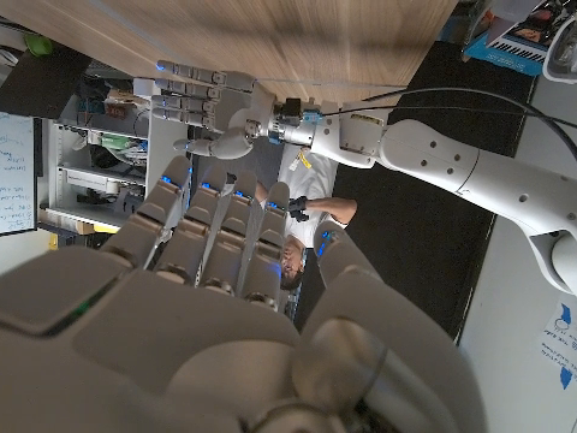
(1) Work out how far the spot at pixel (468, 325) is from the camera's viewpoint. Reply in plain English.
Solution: I'd estimate 1.73 meters.
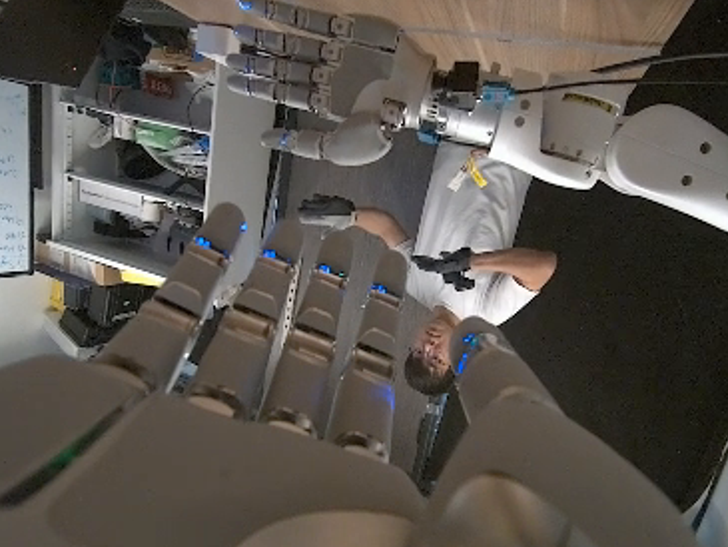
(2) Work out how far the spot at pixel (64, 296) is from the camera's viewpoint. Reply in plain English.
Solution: I'd estimate 2.26 meters.
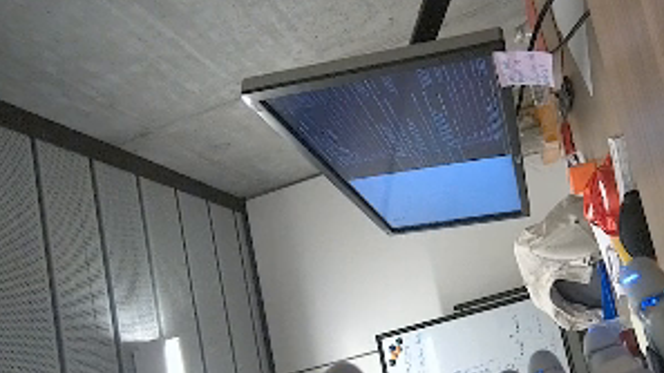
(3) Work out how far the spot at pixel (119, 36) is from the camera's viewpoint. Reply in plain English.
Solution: I'd estimate 1.62 meters.
